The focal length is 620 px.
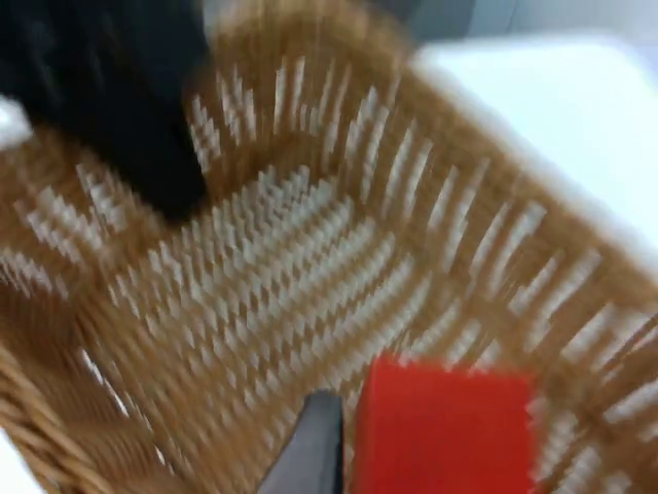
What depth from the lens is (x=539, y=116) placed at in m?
0.540

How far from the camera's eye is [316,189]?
17.31 inches

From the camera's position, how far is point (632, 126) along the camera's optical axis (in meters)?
0.546

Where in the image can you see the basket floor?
(268, 268)

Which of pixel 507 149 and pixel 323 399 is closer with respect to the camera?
pixel 323 399

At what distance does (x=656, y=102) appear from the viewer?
56.7cm

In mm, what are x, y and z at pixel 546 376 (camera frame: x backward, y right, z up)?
(-358, 124, -63)

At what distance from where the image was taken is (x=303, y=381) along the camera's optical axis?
35.6 cm

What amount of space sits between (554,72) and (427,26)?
426 mm

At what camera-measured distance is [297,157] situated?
44.6cm

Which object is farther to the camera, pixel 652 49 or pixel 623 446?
pixel 652 49

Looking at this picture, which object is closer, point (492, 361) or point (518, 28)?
point (492, 361)

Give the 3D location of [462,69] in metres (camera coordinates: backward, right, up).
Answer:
(-0.563, 0.120, 0.175)

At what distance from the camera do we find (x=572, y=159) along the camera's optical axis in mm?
517

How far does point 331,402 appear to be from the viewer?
10.9 cm

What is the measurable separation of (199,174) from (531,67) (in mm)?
414

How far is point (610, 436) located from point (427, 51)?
0.377m

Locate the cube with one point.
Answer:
(442,433)

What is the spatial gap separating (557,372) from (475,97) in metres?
0.282
